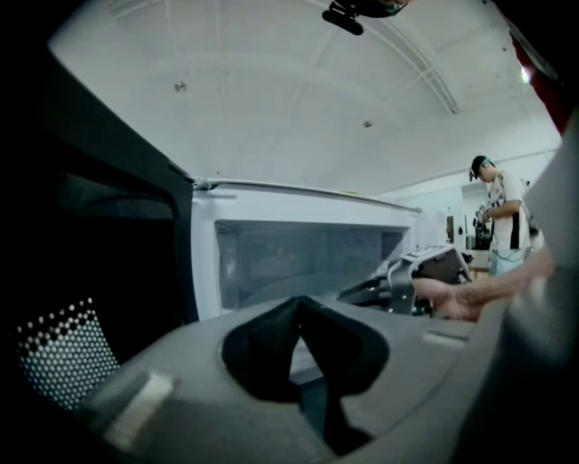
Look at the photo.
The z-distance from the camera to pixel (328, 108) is 229 centimeters.
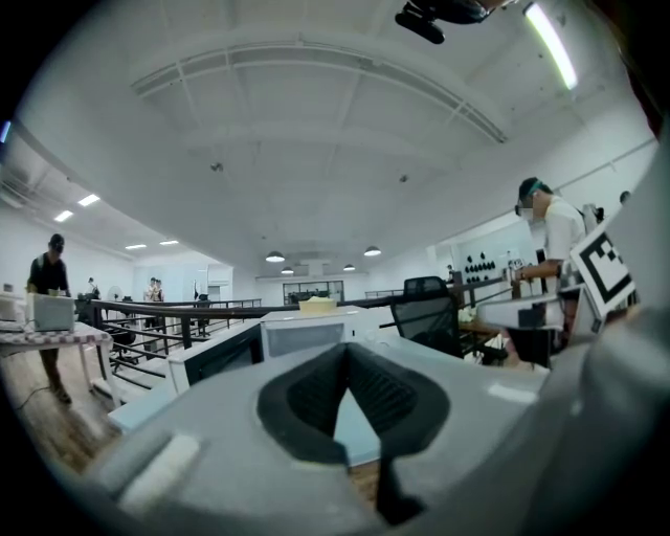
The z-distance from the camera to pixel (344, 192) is 376 centimeters.
